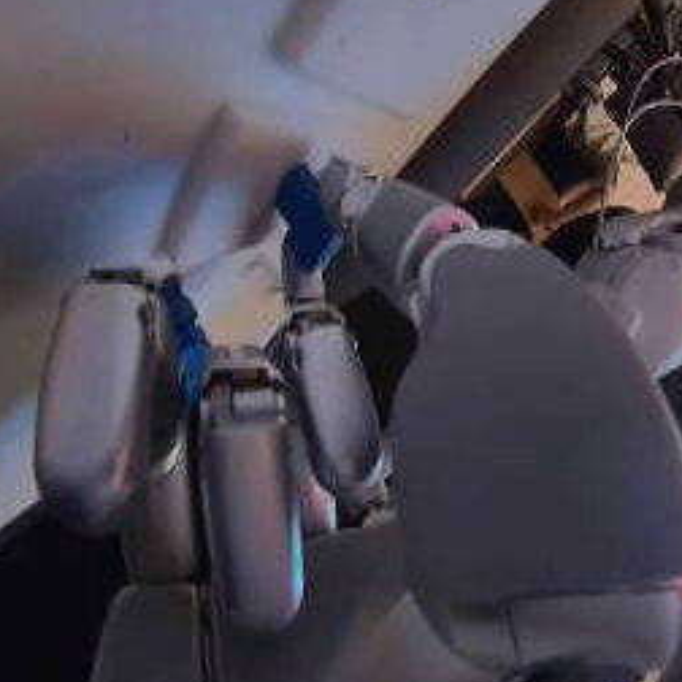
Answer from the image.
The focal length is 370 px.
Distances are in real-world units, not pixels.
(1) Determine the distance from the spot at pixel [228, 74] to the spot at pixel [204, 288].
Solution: about 3.9 in
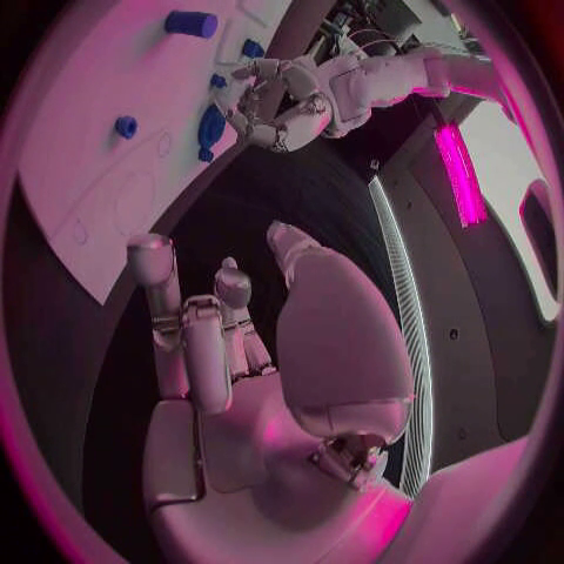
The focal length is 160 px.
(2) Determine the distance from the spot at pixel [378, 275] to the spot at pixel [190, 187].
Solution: about 63.9 in
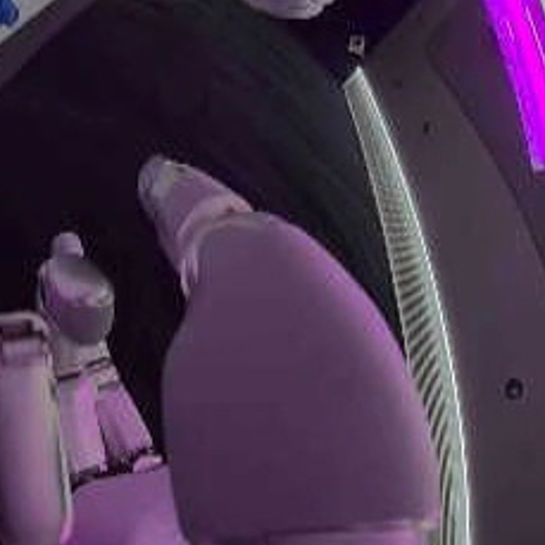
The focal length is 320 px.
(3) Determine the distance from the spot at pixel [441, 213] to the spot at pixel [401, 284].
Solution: about 17.3 in
